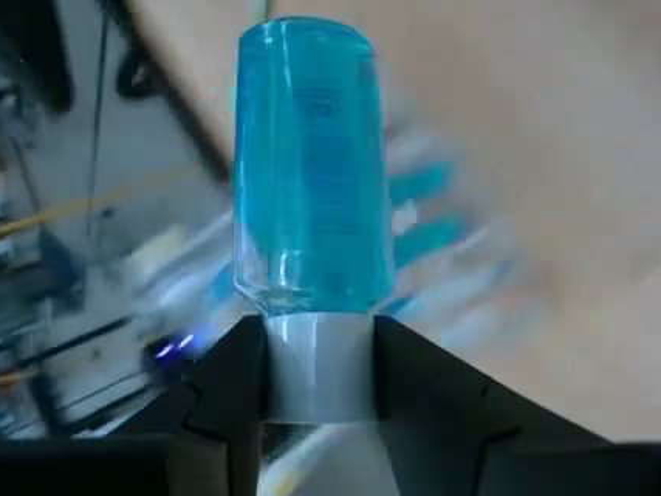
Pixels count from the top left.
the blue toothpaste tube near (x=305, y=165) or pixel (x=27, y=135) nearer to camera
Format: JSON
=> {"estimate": "blue toothpaste tube near (x=305, y=165)"}
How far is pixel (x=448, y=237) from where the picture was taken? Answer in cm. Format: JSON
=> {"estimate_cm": 30.2}
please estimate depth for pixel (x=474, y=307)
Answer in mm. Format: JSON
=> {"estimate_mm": 285}
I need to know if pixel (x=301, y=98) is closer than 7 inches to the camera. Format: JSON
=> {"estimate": true}
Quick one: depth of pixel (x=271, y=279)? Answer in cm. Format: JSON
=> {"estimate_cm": 9.8}
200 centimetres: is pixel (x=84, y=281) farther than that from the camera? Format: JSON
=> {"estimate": true}
